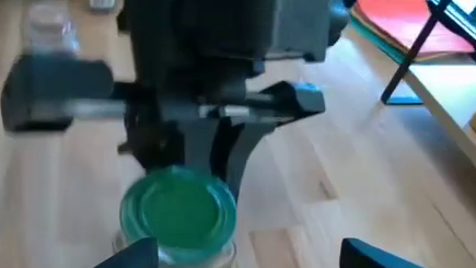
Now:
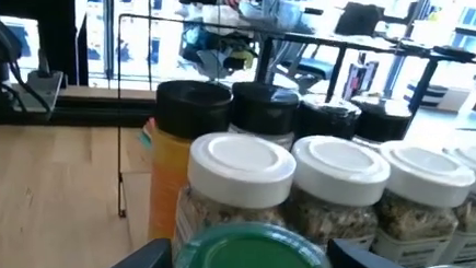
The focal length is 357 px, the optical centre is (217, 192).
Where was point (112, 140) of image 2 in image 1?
hidden
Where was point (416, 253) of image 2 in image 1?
out of view
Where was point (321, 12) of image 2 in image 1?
out of view
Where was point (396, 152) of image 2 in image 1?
out of view
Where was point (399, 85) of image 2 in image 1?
out of view
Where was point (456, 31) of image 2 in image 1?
out of view
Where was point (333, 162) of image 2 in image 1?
out of view
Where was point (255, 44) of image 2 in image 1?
out of view
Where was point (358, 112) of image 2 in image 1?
out of view
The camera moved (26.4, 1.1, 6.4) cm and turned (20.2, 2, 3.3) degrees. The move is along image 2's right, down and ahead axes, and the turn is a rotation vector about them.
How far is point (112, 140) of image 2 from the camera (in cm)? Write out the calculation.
Match in image 1: hidden, so can't triangulate
Depth by eye ≈ 48.3 cm
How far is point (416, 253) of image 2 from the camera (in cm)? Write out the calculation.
Match in image 1: out of view, so can't triangulate
Depth by eye ≈ 17.6 cm
